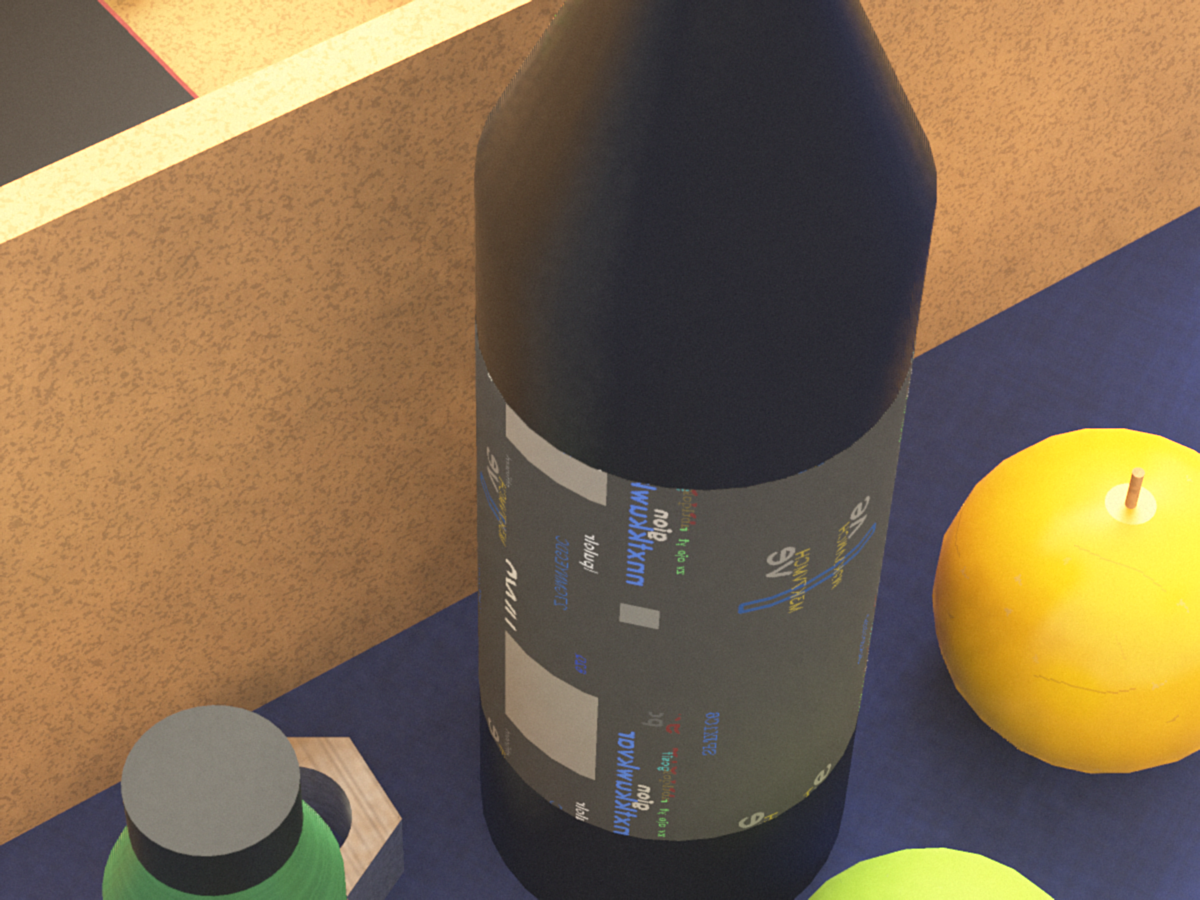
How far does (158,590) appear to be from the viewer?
641mm

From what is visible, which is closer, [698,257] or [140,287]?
[698,257]

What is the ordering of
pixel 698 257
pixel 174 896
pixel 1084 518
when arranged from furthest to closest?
pixel 1084 518 > pixel 174 896 > pixel 698 257

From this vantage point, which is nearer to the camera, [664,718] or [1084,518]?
[664,718]

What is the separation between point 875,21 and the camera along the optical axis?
653 millimetres

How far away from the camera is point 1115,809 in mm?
682

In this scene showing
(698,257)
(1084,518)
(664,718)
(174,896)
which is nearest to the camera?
(698,257)

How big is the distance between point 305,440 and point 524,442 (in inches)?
3.68

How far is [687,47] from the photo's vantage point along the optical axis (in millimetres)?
490

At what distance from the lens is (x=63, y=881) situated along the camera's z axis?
0.665 meters

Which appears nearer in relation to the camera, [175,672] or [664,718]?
[664,718]

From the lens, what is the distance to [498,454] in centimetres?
56.7

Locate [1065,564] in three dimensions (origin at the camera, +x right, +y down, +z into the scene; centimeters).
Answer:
(9.1, 2.3, 64.4)

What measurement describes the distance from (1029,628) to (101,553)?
0.595 feet

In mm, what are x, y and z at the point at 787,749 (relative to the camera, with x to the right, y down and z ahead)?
(35, 56, 614)

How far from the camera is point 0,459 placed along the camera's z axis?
584mm

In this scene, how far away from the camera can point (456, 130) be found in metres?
0.597

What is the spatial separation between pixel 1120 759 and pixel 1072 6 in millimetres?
160

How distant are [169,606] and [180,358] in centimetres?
7.1

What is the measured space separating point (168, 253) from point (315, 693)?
0.150 m

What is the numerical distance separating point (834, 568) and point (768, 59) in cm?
11.6

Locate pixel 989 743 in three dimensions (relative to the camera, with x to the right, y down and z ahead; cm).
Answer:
(8.2, 6.2, 69.1)

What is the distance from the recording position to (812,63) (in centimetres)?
49.6
